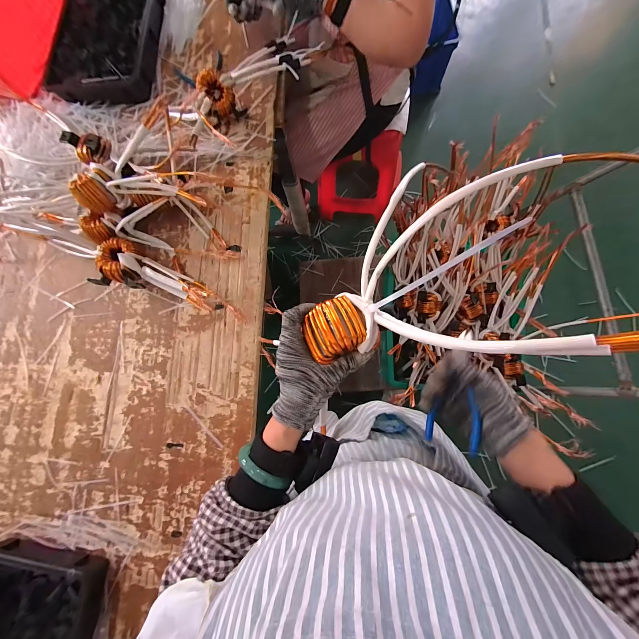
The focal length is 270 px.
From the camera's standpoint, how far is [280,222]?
1381 mm

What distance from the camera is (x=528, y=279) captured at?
2.690 feet

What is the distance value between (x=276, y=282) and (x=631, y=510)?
6.164 feet

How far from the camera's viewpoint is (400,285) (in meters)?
0.922

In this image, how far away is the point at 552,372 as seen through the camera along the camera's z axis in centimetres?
123.0

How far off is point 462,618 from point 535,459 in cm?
24.8

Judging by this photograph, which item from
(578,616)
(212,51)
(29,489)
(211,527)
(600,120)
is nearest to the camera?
(578,616)

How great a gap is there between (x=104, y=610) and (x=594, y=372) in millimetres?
1641

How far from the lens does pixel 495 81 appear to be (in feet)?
5.378

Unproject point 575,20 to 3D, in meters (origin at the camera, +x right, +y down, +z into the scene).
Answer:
(1.503, -1.755, 1.595)

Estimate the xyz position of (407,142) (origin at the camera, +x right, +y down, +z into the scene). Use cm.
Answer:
(48.1, -96.4, 148.1)

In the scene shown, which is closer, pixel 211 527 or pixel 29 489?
pixel 211 527

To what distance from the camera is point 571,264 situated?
119.2cm

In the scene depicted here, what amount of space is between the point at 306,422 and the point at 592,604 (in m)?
0.223

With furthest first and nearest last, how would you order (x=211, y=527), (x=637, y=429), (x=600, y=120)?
(x=600, y=120) > (x=637, y=429) > (x=211, y=527)

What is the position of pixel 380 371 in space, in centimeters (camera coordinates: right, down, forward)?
(23.7, 20.1, 105.8)

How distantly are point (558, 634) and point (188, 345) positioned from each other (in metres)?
0.601

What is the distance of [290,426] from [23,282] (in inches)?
31.31

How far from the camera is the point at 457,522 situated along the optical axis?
17.0cm

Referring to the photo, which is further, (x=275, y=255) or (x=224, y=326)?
(x=275, y=255)

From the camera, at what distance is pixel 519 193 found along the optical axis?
0.866 metres

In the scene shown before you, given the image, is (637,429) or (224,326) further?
(637,429)

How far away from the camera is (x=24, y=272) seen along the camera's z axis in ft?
2.137
